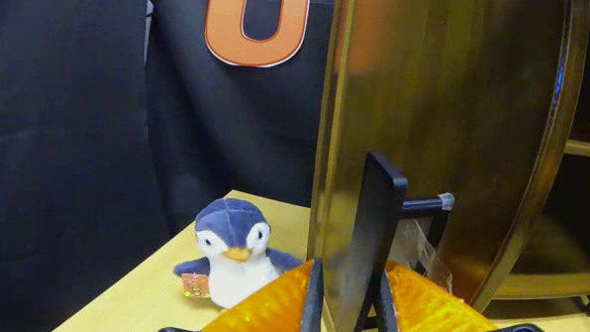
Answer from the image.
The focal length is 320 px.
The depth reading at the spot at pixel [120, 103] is 71.6 centimeters.
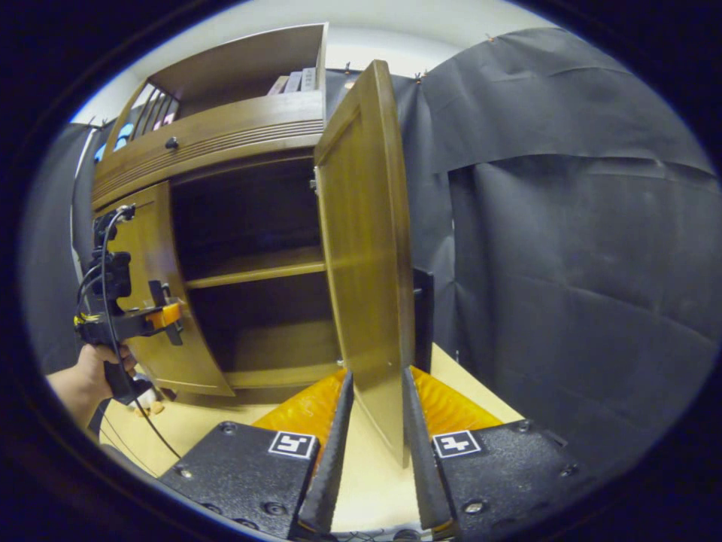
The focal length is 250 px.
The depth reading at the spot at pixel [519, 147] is 48.3 centimeters.
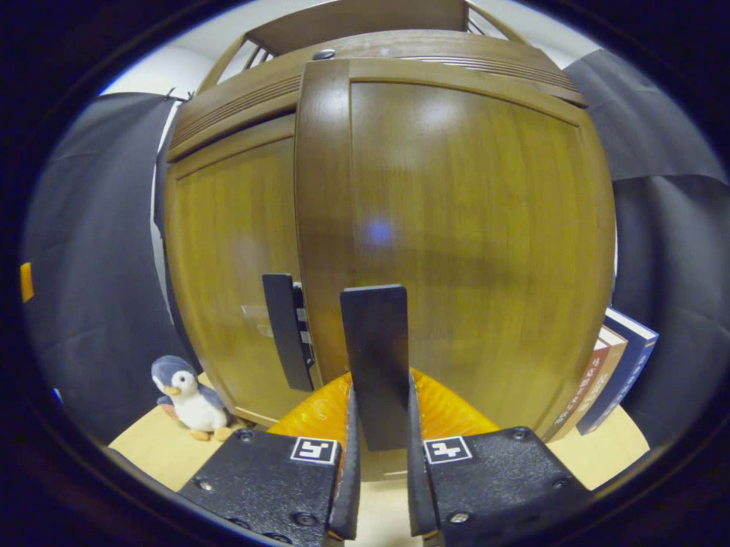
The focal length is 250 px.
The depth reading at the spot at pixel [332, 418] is 9.0 centimeters.
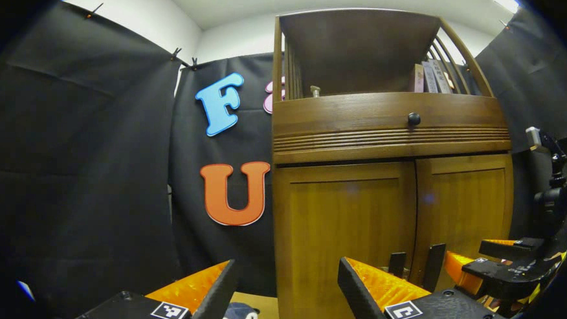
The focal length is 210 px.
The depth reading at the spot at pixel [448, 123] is 31.8 centimeters.
